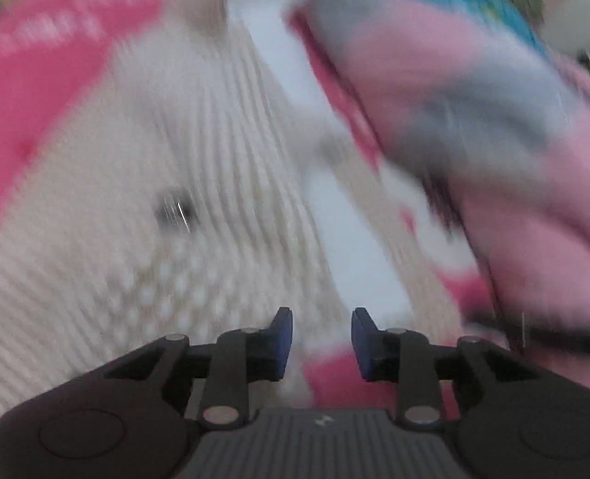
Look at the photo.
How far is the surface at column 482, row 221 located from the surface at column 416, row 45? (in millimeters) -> 229
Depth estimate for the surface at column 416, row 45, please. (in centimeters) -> 33.9
